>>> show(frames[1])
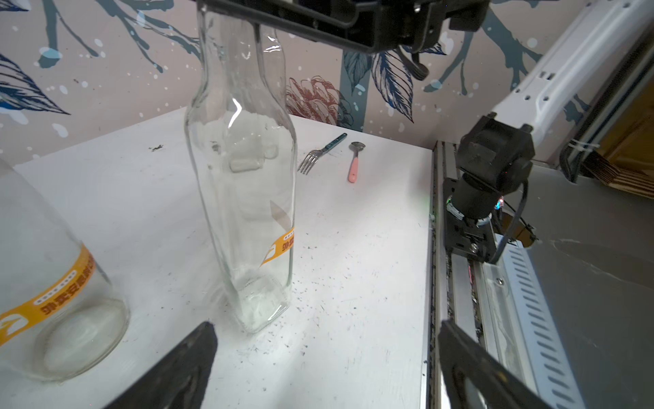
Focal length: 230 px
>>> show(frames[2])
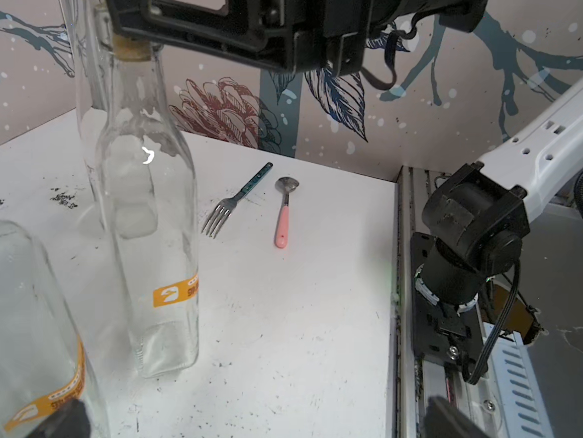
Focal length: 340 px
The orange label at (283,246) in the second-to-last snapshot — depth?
about 17.8 cm

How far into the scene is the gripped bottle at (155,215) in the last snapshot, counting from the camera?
about 17.9 cm

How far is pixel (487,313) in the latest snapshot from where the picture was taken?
about 44.3 cm

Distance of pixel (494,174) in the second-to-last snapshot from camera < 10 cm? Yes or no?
no

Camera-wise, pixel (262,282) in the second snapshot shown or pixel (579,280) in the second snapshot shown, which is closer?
pixel (262,282) in the second snapshot shown

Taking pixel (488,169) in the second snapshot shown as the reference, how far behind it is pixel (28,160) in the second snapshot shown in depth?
about 18.1 cm

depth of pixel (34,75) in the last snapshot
about 63.9 cm

